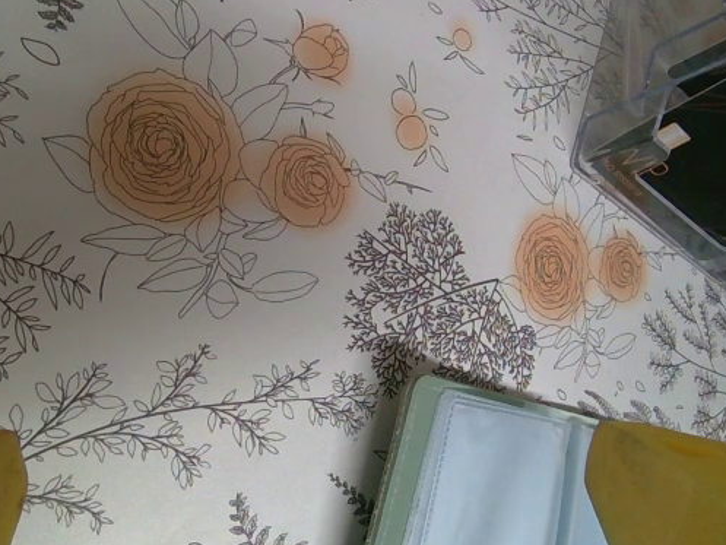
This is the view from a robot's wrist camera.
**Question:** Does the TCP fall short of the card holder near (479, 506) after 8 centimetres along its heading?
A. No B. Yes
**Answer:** A

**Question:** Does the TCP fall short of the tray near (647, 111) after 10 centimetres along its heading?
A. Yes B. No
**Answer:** A

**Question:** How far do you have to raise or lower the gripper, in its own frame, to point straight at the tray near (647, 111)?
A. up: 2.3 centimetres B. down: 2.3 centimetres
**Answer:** A

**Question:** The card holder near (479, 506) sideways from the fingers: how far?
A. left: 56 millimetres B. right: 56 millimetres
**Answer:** B

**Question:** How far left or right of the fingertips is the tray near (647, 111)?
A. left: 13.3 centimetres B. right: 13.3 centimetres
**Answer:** B

